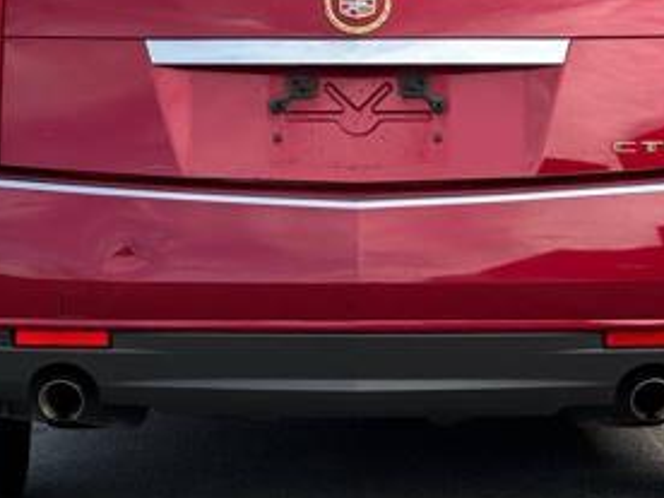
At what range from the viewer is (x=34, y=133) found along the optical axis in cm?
514

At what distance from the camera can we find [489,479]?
21.0ft

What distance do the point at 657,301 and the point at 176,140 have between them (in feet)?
3.35

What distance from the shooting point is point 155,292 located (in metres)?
5.02

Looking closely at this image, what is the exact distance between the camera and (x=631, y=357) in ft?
16.7

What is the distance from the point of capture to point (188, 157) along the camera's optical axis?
16.6 ft

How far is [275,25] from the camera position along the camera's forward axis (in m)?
5.07

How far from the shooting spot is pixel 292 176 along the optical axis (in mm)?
5037

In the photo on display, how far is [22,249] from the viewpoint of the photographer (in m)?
5.08

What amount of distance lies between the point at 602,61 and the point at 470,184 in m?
0.38

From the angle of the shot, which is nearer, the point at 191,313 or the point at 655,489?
the point at 191,313

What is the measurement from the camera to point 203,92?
16.7ft

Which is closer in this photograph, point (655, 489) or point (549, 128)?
point (549, 128)

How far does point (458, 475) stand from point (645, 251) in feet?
5.10

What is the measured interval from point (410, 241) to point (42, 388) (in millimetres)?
837

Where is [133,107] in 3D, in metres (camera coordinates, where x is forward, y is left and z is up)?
(5.10, 0.40, 0.29)

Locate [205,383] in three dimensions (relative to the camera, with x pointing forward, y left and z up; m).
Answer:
(5.08, 0.25, -0.27)

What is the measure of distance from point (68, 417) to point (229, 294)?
490 mm

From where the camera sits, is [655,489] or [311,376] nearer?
[311,376]

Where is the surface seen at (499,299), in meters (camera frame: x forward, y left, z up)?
(5.00, -0.33, -0.10)

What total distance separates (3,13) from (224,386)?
90 cm
